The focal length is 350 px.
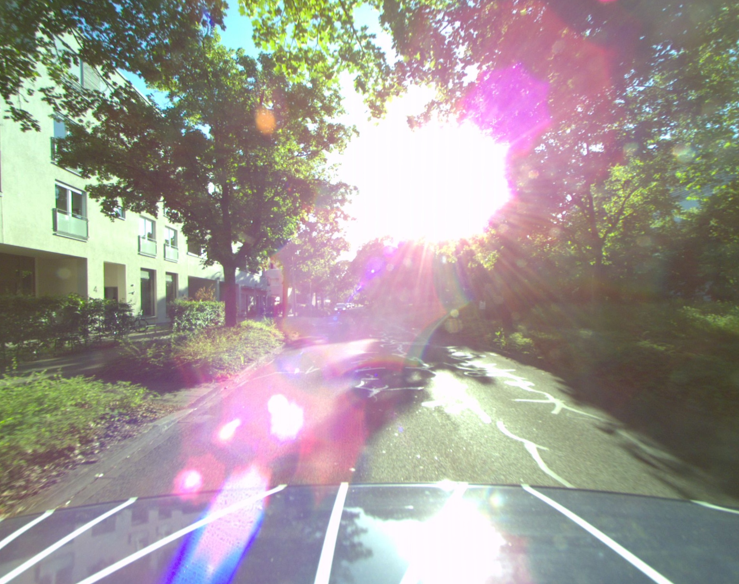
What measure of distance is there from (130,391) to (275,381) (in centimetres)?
278

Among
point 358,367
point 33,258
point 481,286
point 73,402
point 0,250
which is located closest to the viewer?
point 73,402

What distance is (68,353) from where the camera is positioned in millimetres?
10037

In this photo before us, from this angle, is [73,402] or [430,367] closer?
[73,402]

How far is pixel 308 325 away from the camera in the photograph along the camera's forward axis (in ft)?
71.2

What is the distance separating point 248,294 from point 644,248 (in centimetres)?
3644

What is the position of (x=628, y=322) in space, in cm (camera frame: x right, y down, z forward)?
(1014, 124, 1469)

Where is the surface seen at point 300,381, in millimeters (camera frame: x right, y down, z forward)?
(-1558, 1978, 7564)

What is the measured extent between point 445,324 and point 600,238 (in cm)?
1064

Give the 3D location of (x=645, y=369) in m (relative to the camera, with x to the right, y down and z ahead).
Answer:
(4.57, 1.30, 6.20)

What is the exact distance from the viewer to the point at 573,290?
29.8 m

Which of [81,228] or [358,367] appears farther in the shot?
[81,228]

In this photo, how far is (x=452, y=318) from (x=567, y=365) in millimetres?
14145

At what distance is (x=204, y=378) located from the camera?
6.91m

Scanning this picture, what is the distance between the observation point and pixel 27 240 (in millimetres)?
12398

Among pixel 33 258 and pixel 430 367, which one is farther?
pixel 33 258

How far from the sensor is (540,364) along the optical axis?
29.8 ft

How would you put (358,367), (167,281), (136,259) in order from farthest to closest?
(167,281), (136,259), (358,367)

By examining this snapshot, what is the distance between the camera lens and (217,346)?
8887mm

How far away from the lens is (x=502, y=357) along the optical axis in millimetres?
10779

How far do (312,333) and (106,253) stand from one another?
36.6 ft

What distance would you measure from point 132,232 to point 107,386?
1571 centimetres

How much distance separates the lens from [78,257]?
14882 mm
